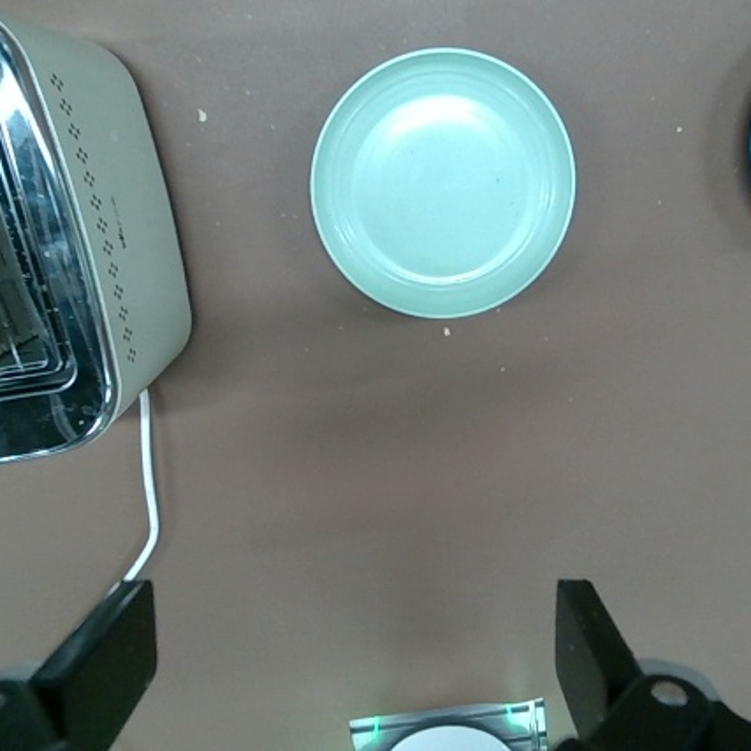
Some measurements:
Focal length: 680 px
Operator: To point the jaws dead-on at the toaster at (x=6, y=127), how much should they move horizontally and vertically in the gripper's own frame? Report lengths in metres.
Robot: Go 0.19 metres left and 0.15 metres up.
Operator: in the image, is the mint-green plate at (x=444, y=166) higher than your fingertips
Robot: Yes.
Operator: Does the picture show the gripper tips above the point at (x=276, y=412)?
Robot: No.
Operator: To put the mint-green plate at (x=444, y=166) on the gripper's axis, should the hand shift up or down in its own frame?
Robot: The gripper should go up.
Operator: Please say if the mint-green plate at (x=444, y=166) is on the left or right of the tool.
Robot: Hmm, right.
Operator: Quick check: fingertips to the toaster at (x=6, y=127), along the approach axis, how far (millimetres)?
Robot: 192 millimetres forward.
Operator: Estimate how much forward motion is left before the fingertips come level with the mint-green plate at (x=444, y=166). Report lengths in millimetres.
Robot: Roughly 374 millimetres.
